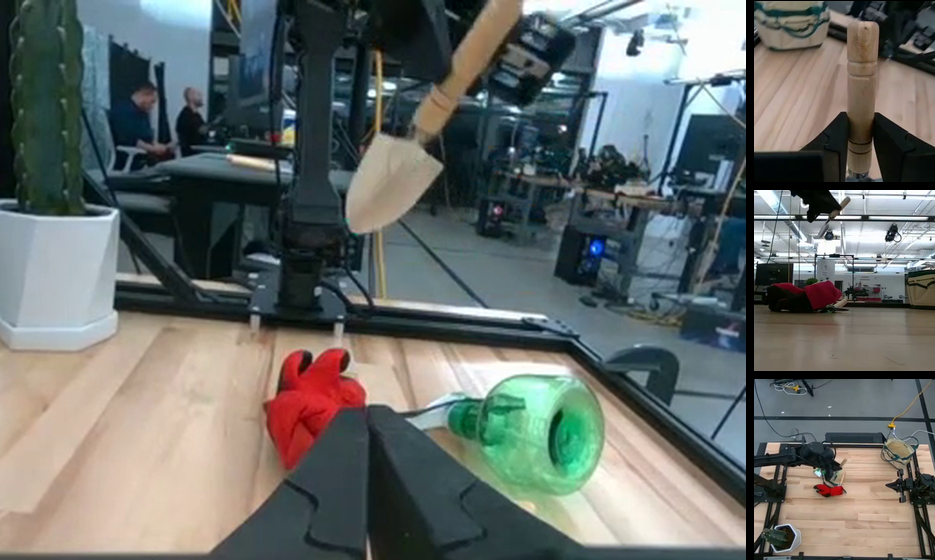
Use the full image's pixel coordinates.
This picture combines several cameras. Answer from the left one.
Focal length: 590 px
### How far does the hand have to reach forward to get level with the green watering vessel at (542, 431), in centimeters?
27.0

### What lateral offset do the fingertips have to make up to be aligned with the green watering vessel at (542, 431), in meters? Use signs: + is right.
0.154

